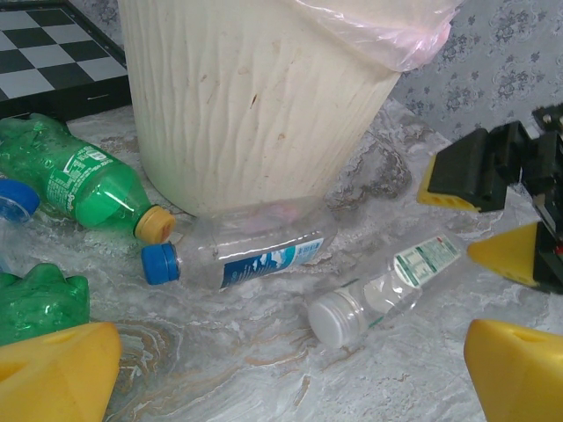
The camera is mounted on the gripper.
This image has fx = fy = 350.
Query: In terms of the image's left and right, which way does the yellow cap at [155, 226] go to reach the checkerboard at [54, 50]?
(a) right
(b) left
Result: b
Query: In the wrist camera image, does the yellow cap at [155, 226] need to be moved right or left to be at the blue label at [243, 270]?
(a) right
(b) left
Result: a
Query: With respect to the gripper's fingertips, which is farther: the green bottle at [76, 178] or the blue-capped bottle at [233, 246]?
(a) the blue-capped bottle
(b) the green bottle
Result: b
Query: Would the fingertips undershoot the level of the blue label were the gripper moved 0.2 metres forward along its axis?
(a) No
(b) Yes
Result: a
Query: To place the blue label at the checkerboard at [54, 50], would a person move it down or up in the picture?
(a) down
(b) up
Result: b
Query: To head to the yellow cap at [155, 226], should the checkerboard at [54, 50] move down or up in the image?
(a) down
(b) up
Result: a
Query: Does forward motion of 0.4 metres put the gripper's fingertips on the far side of the point level with the yellow cap at [155, 226]?
(a) No
(b) Yes
Result: b
